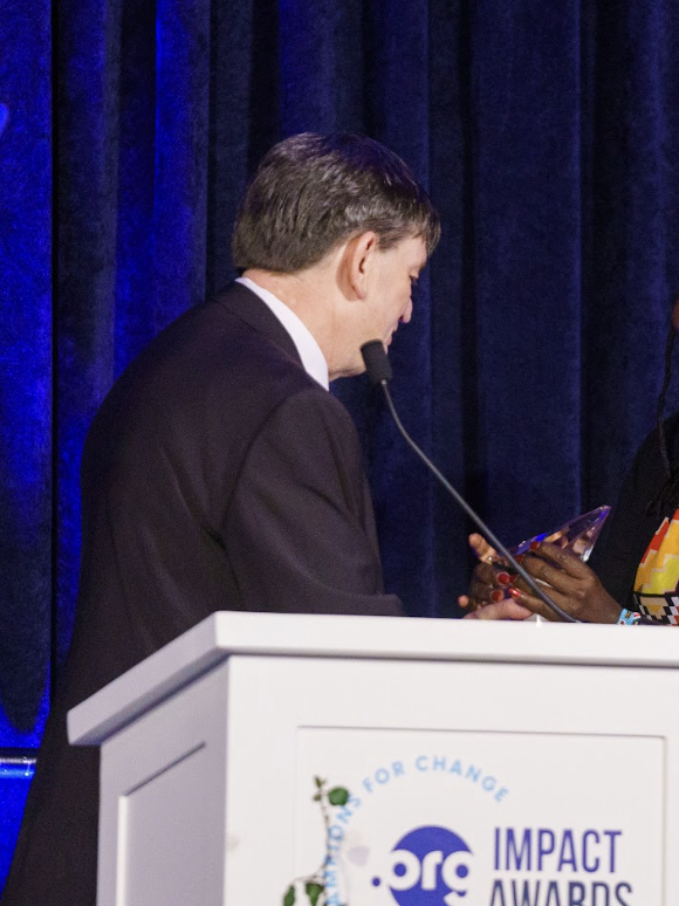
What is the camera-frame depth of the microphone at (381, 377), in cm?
644.0
